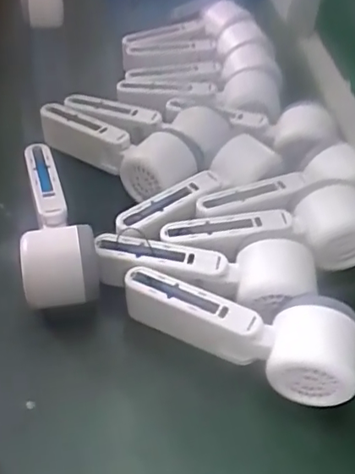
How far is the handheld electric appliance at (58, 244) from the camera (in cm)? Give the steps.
Endpoints: (43, 143), (62, 306)
Actual span ≈ 13.8 cm
Span in pixels = sqrt((62 - 43)^2 + (306 - 143)^2) = 164 px
Focal length ≈ 550 px
Depth = focal length * actual span / span in pixels = 550 * 13.8 / 164 = 46.3 cm
